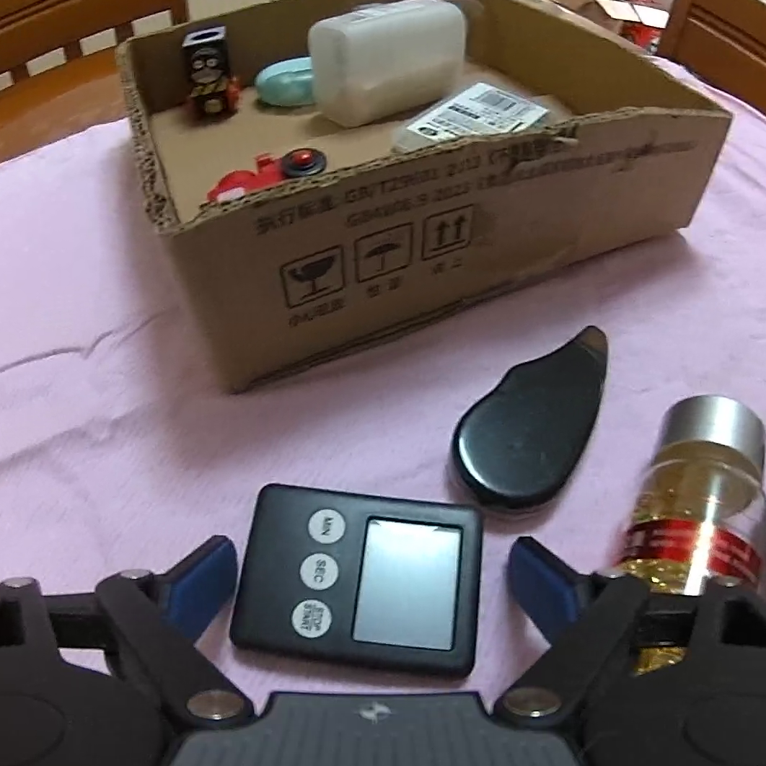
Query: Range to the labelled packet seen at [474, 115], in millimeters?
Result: Around 243 millimeters.
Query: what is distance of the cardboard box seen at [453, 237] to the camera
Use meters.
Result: Around 0.172 meters.
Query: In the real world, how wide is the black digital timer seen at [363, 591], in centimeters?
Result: Around 6.7 centimeters.
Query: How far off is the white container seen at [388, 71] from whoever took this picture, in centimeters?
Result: Around 24.0 centimeters.
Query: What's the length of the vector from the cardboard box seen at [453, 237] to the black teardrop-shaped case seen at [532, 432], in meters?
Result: Around 0.070 meters.
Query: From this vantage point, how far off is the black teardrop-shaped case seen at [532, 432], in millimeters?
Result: Around 162 millimeters.
